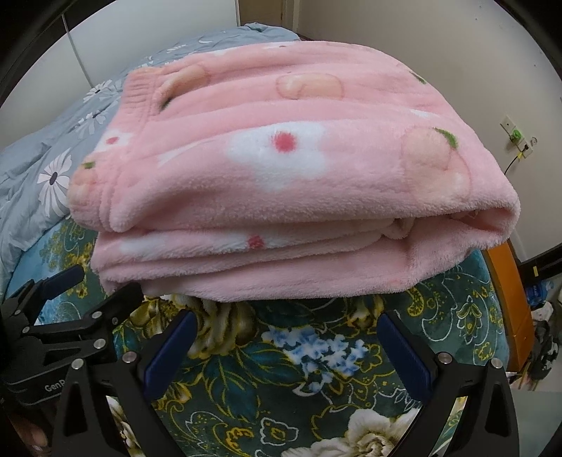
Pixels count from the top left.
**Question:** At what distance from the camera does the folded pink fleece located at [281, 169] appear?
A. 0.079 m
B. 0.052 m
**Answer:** A

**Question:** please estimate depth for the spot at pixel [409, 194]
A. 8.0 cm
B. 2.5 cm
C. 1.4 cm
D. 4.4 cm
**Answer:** A

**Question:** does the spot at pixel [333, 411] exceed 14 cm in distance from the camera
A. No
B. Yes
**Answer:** B

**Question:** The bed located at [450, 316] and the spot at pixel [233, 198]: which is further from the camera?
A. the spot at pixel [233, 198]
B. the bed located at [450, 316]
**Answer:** B

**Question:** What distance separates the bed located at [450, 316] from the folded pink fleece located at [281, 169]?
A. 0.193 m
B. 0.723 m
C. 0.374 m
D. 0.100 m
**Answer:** C

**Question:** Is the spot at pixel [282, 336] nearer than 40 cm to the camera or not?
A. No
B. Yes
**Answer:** B

